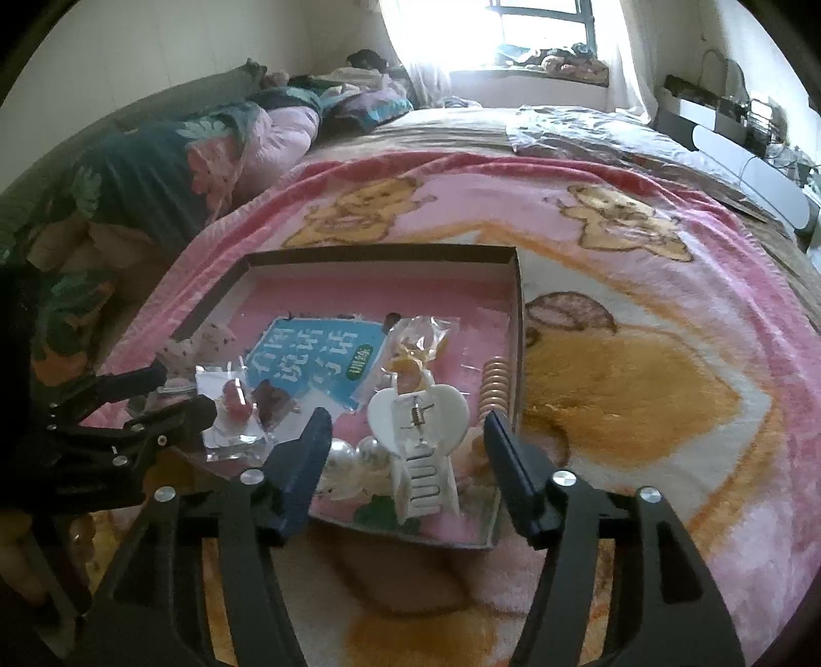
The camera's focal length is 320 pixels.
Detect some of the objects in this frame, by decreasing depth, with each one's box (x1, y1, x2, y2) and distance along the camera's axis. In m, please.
pink pillow: [233, 106, 319, 205], 0.651 m
pink box: [174, 244, 524, 548], 0.267 m
blue card: [245, 318, 385, 410], 0.238 m
small clear plastic bag: [356, 316, 459, 404], 0.210 m
small clear plastic bag: [195, 358, 271, 463], 0.174 m
white hair claw clip: [367, 370, 470, 524], 0.120 m

